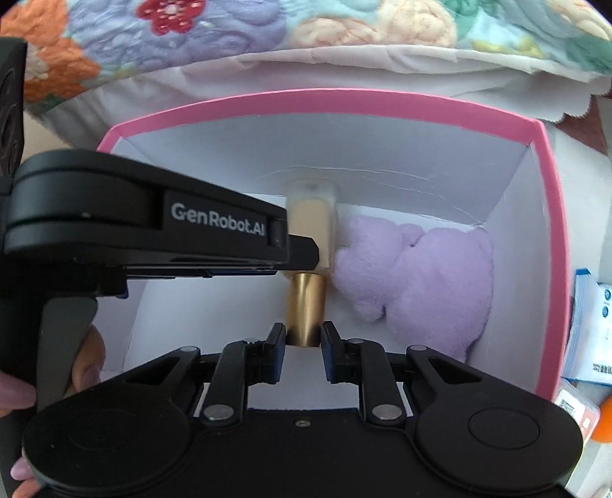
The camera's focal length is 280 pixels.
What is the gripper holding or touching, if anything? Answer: The gripper's jaws are at the gold end of a small tube with a beige middle and a clear cap.
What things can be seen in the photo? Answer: A black gripper, a person's fingers, a white box with a pink rim, a gold and beige tube, a purple plush toy, colourful floral fabric and a blue and white packet.
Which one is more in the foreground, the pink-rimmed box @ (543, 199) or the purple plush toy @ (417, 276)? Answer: the pink-rimmed box
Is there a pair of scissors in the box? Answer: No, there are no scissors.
